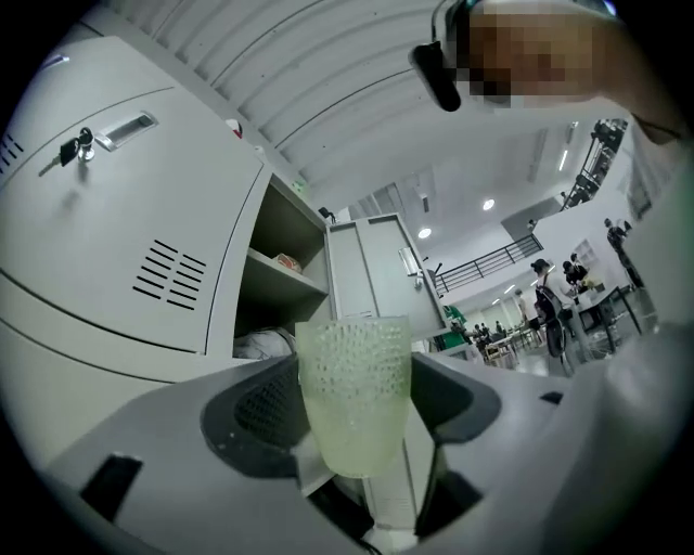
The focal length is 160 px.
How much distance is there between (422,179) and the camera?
3.842 meters

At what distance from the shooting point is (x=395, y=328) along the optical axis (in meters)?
0.083

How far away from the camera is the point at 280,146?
1.099 metres

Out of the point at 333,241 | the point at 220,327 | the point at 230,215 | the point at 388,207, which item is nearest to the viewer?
the point at 220,327

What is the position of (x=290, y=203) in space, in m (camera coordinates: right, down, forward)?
(-0.170, -0.213, 0.436)

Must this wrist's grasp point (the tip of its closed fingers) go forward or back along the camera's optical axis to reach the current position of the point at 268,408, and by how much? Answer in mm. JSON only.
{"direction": "back", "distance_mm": 57}

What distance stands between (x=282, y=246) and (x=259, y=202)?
0.286 m

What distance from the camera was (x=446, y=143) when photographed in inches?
38.28

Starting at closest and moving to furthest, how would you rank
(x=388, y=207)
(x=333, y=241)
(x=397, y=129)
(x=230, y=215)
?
(x=230, y=215) < (x=333, y=241) < (x=397, y=129) < (x=388, y=207)

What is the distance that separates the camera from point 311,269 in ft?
1.844

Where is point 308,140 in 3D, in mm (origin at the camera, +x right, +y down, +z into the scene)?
(-334, -1130, 1105)

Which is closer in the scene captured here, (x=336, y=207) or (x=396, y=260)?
(x=396, y=260)

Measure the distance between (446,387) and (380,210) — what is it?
16.318 feet

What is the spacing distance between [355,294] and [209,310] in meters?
0.327

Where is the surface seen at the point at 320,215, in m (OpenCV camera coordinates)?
(-0.096, -0.207, 0.526)

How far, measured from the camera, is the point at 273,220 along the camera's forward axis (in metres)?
0.463

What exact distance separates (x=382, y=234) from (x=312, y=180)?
4.277 ft

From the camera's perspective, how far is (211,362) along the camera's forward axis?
0.416 feet

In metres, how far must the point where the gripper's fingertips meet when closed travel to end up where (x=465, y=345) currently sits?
0.259

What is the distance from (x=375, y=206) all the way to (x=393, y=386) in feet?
15.882

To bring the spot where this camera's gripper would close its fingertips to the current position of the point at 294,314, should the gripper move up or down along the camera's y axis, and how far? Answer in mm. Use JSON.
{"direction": "down", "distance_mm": 72}

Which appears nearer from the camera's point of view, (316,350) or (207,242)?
(316,350)

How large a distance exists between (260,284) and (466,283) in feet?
21.457

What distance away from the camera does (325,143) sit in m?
1.152

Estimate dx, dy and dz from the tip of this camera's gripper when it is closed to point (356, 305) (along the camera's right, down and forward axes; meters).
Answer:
(0.011, 0.019, 0.300)

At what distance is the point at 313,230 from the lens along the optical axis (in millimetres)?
542

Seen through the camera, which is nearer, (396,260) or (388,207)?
(396,260)
